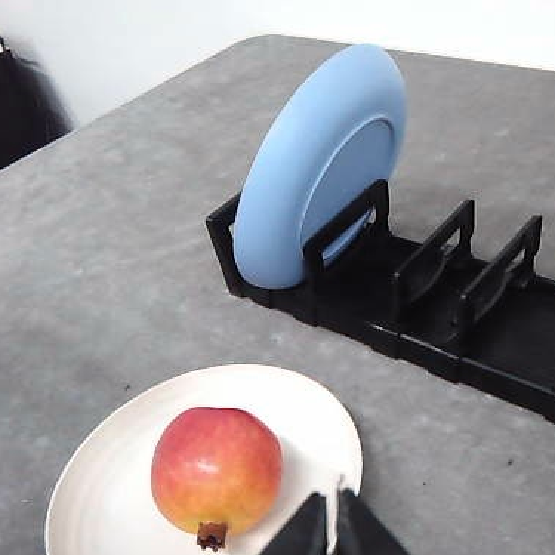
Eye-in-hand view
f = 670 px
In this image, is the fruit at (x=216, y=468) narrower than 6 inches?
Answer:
yes
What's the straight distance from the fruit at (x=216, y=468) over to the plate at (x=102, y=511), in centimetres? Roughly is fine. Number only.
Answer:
10
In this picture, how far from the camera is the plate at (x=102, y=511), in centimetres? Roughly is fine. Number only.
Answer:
44
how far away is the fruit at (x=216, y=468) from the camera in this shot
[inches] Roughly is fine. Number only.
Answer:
15
